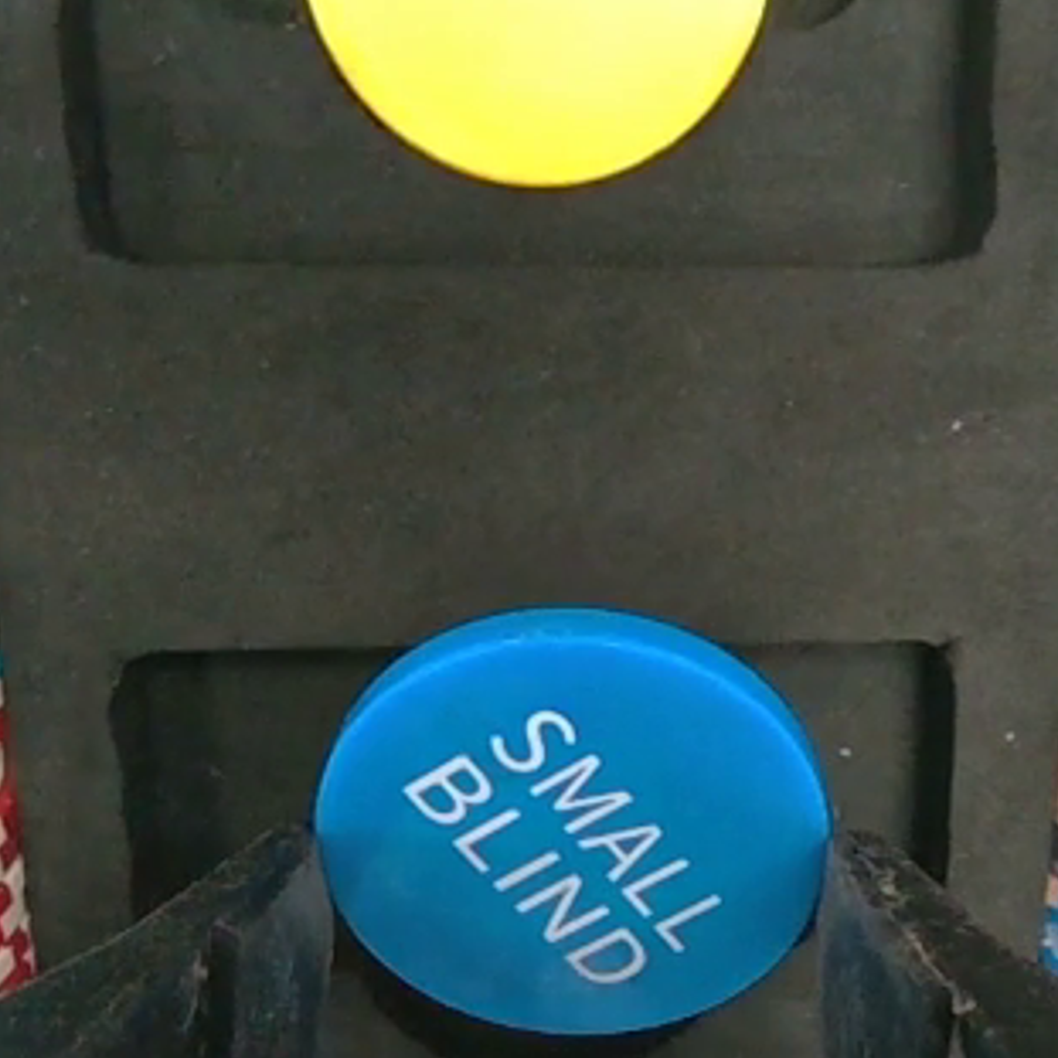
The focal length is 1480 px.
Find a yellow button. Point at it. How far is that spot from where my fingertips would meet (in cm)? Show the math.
Where the fingertips would meet: pixel (567, 867), depth ≈ 14.9 cm
Yellow button: pixel (539, 1), depth ≈ 15.5 cm
Ahead = object depth - fingertip depth = 15.5 - 14.9 = 0.6 cm
Right of the fingertips ≈ -0.3 cm
Down from the fingertips ≈ -9.0 cm
Total distance = sqrt(ahead^2 + right^2 + down^2) = sqrt(0.6^2 + (-0.3)^2 + (-9.0)^2) = 9.0 cm
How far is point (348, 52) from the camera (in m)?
0.153
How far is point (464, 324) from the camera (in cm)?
14.7
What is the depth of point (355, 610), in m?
0.155
